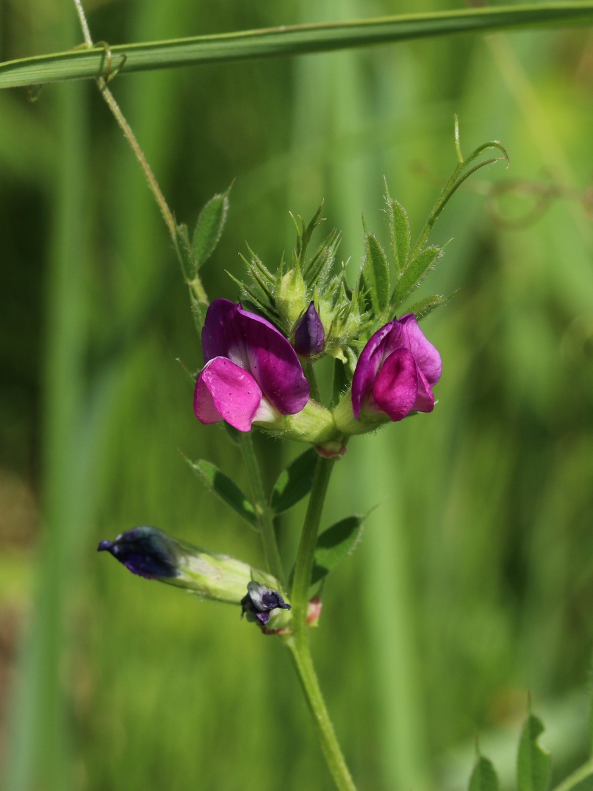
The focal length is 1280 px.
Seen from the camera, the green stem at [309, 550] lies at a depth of 5.7 in.
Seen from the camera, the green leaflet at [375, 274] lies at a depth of 5.6 in.
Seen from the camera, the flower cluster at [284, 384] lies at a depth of 5.5 in.
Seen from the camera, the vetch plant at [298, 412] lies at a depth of 5.6 in.
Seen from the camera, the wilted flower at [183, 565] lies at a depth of 6.1 in.
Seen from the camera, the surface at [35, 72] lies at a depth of 6.4 in.
